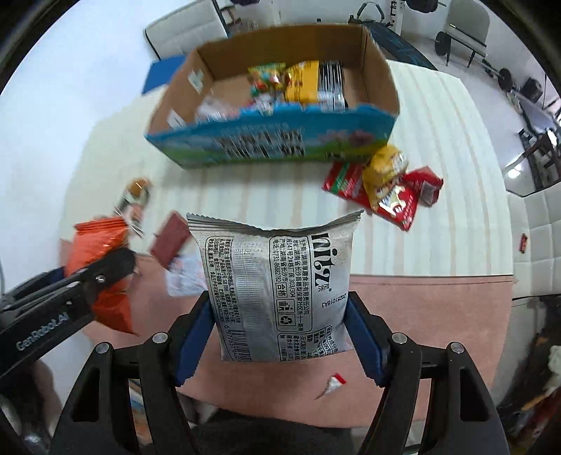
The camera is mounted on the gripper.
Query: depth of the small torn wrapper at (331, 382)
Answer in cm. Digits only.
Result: 22.2
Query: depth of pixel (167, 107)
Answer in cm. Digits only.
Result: 27.7
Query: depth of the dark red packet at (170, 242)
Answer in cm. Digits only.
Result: 31.8
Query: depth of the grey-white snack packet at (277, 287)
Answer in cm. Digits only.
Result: 9.7
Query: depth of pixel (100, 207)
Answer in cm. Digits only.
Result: 39.6
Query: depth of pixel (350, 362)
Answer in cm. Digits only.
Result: 22.4
